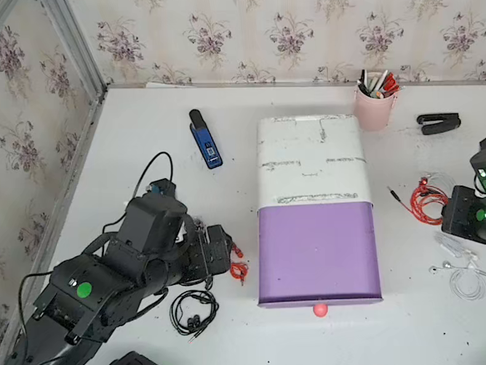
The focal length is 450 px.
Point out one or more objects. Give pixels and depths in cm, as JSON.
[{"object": "pink pen holder cup", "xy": [376, 94], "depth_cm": 104.3}, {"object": "black stapler", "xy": [446, 121], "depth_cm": 113.0}, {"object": "white drawer cabinet", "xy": [298, 158], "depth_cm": 79.7}]
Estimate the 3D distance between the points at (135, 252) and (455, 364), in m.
0.611
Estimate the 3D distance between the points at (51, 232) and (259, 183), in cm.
55.3
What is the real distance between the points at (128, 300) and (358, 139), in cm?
49.5
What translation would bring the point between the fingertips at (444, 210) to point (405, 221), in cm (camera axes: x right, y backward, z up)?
-5.8, -1.0, -1.8
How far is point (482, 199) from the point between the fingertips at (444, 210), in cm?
11.4
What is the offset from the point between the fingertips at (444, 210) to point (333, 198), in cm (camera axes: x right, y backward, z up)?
-17.0, -4.9, 1.0
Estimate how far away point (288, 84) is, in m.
1.269
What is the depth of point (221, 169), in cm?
106.5
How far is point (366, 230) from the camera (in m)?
0.780
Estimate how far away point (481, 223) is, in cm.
57.1
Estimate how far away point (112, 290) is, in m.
0.454
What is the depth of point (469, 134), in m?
1.135
